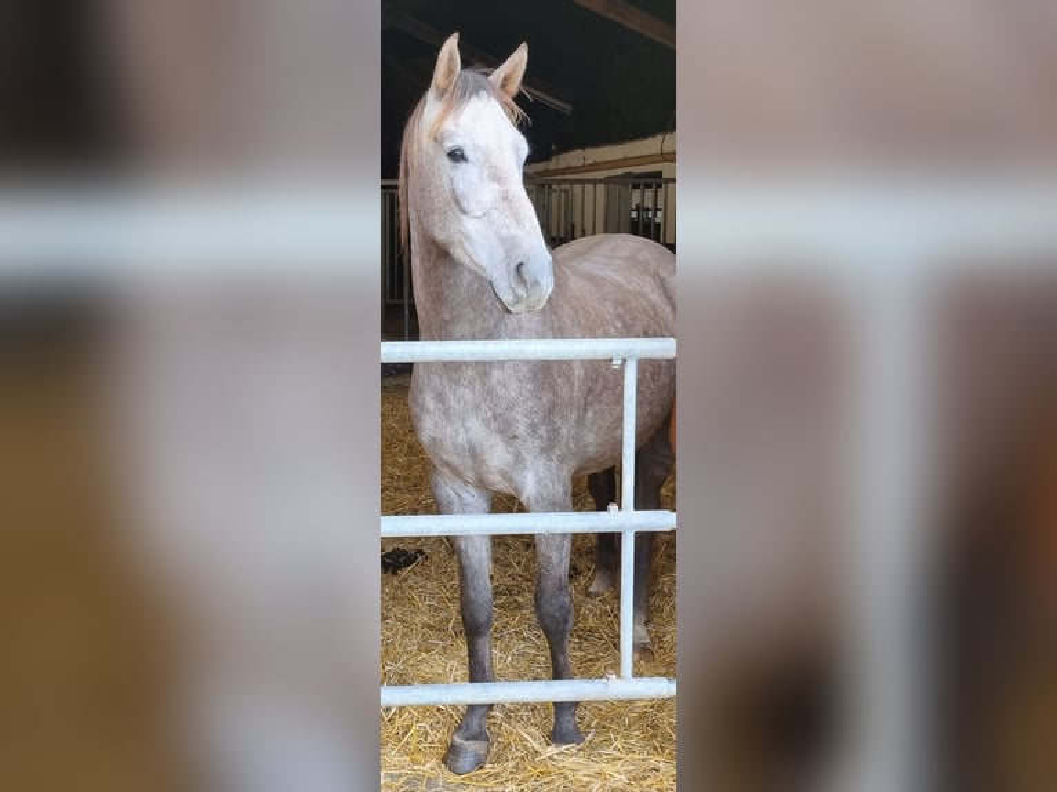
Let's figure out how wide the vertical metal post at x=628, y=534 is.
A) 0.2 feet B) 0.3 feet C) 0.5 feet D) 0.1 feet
D) 0.1 feet
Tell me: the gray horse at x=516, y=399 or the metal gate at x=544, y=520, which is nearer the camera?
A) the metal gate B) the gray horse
A) the metal gate
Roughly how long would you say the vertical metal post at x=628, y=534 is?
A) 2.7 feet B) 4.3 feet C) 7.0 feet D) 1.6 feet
A) 2.7 feet
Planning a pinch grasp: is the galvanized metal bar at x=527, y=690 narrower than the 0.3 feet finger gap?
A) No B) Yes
B) Yes
